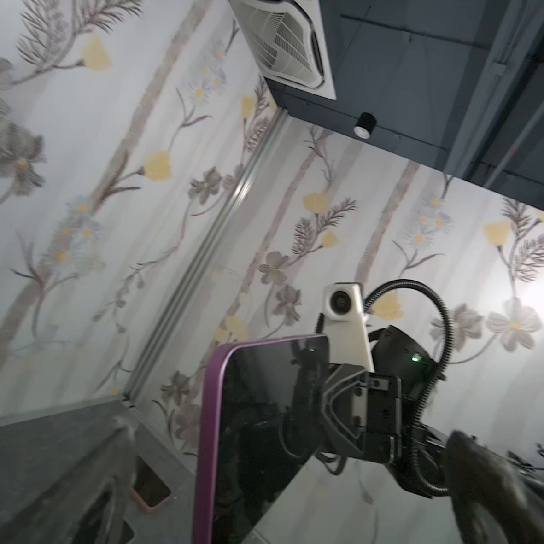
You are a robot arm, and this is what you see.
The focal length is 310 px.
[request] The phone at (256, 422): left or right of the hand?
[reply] left
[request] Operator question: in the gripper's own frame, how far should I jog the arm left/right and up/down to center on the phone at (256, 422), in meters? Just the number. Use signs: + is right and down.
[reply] [-0.01, 0.03]
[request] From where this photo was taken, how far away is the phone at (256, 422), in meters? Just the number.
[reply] 0.13
